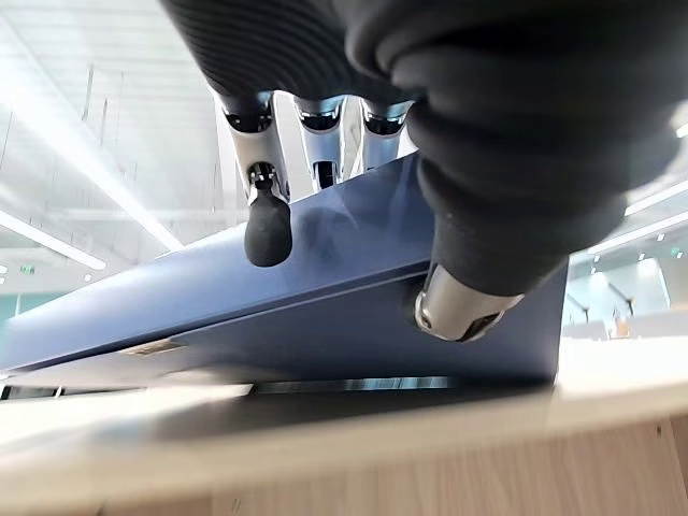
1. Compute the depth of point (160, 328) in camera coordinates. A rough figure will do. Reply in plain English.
Looks like 15 cm.
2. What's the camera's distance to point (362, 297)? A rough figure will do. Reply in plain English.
The depth is 11 cm.
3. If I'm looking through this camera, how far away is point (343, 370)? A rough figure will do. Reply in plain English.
21 cm or so.
